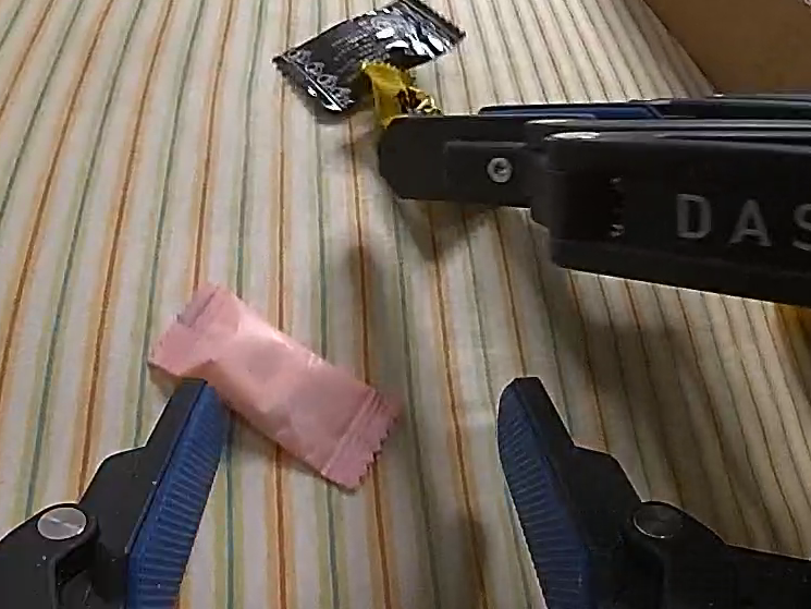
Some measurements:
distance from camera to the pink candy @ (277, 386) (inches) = 4.9
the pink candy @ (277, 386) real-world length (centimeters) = 4.8
